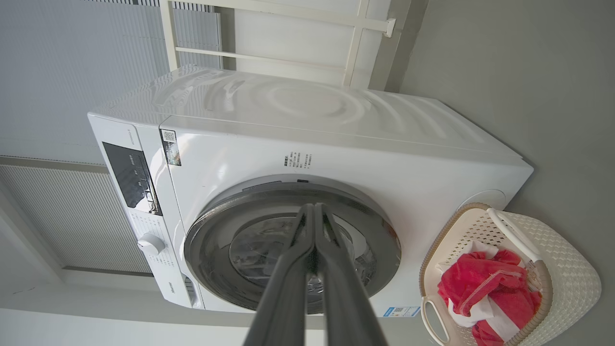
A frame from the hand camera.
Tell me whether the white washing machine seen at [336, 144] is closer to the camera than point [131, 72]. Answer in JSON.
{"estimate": true}

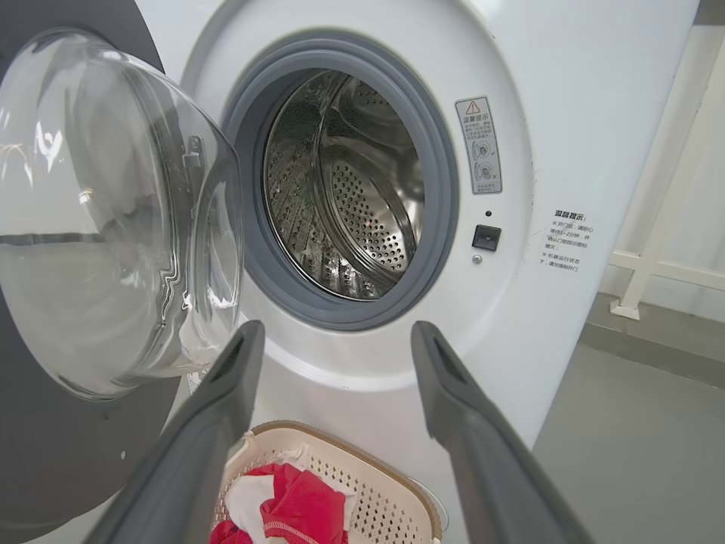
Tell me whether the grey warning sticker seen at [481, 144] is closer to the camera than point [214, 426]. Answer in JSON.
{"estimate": false}

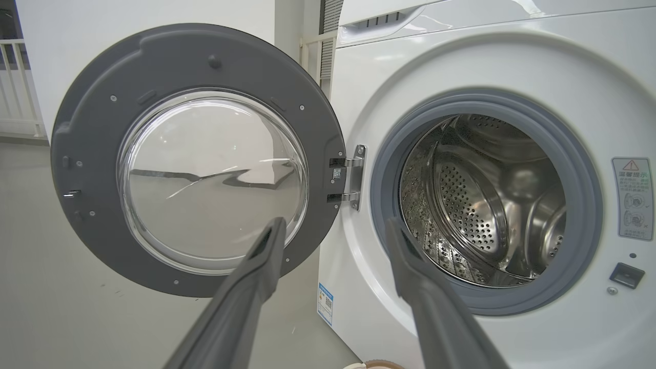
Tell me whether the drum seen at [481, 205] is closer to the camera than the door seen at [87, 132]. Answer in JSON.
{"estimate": false}

